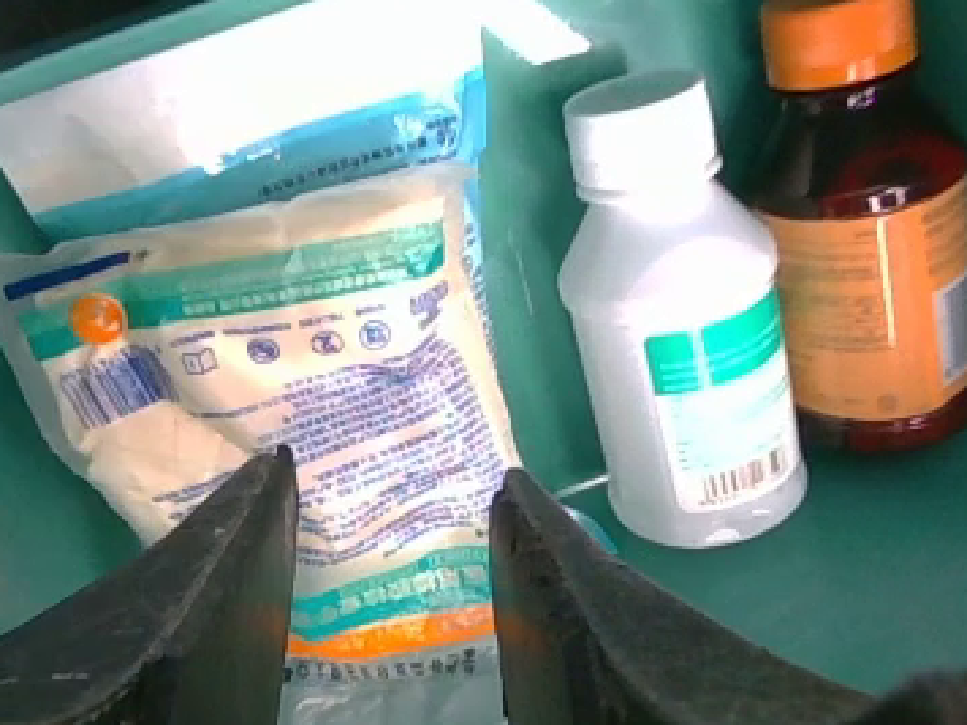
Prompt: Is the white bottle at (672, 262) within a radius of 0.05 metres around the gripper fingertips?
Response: Nope

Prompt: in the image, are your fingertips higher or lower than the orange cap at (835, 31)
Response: Lower

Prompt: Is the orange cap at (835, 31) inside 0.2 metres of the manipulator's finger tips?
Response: Yep

